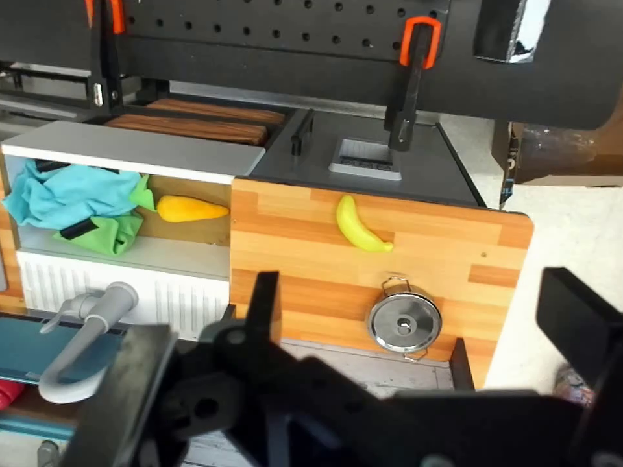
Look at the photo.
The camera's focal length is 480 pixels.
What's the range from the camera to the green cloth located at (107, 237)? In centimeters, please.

Roughly 72.7 cm.

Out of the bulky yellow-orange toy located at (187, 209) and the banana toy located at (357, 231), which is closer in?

The banana toy.

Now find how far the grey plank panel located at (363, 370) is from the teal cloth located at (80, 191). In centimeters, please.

Roughly 49.4 cm.

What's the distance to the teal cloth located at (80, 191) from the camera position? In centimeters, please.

Roughly 72.7 cm.

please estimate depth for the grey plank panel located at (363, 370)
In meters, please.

Roughly 0.682 m.

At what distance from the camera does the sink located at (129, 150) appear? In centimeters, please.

Roughly 71.5 cm.

